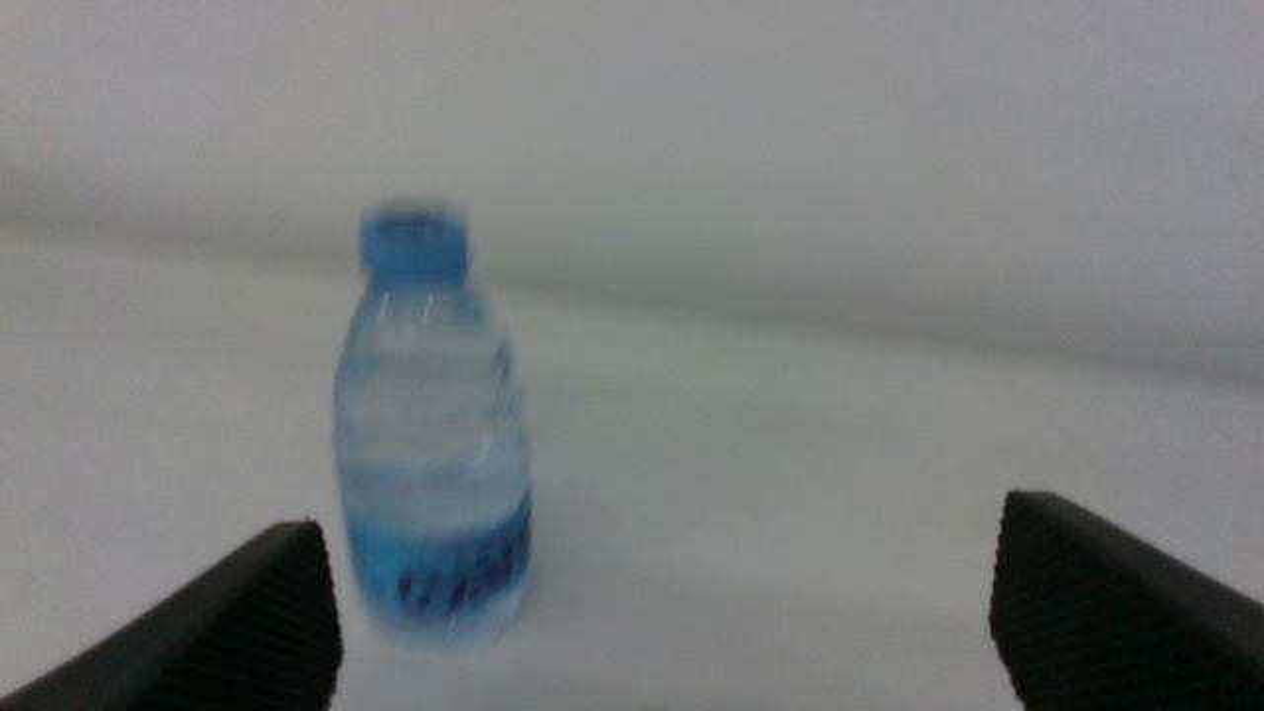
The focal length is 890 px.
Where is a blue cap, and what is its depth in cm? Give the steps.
Position in the image: (409, 228)
Edges: (360, 239), (465, 239)
Apparent size = 465 − 360 = 105 px
Real size ≈ 2.9 cm
Depth = focal length × real size / apparent size = 890 × 2.9 / 105 = 24.6 cm
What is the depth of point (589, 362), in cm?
51.3
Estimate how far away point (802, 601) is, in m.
0.357
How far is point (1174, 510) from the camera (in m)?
0.429
